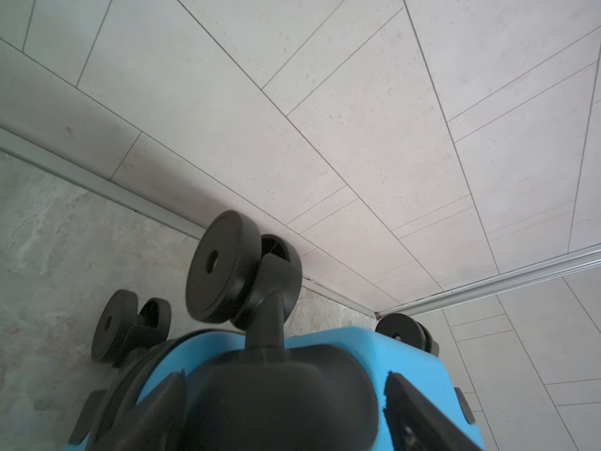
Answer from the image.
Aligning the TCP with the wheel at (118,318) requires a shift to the left.
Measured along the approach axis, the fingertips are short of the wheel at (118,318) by nine centimetres.
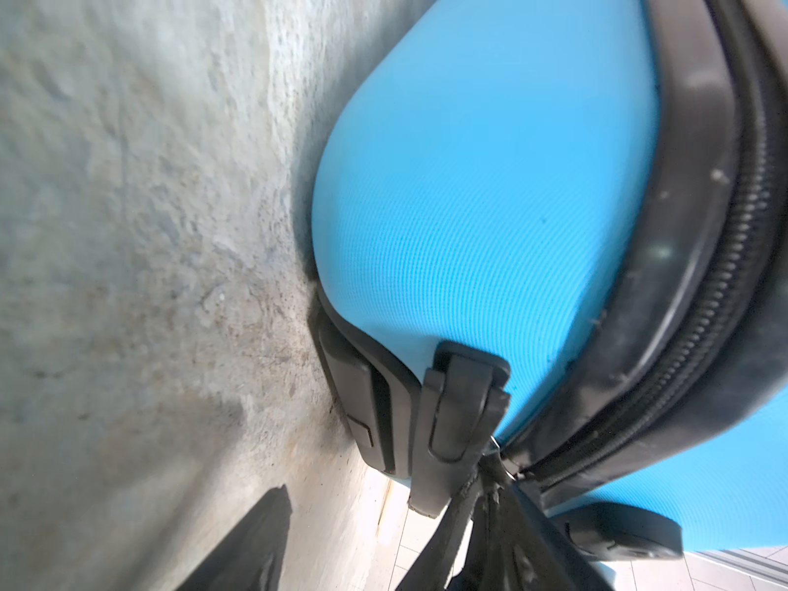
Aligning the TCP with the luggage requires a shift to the right.
